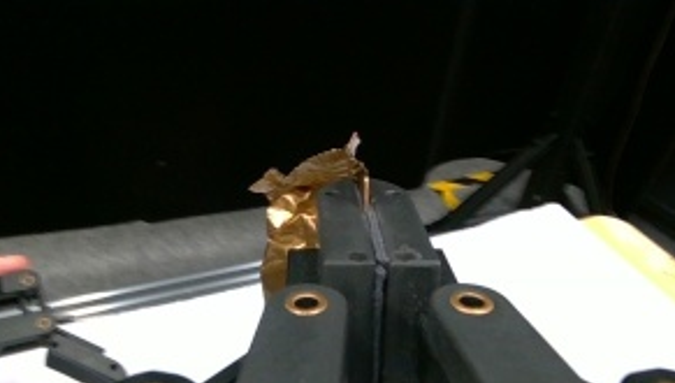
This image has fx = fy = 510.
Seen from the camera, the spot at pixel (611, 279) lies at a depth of 0.389 m.
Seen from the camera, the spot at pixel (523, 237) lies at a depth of 0.419 m.
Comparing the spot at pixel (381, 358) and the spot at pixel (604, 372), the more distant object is the spot at pixel (604, 372).
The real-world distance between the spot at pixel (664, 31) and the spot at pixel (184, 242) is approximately 1.185 m.
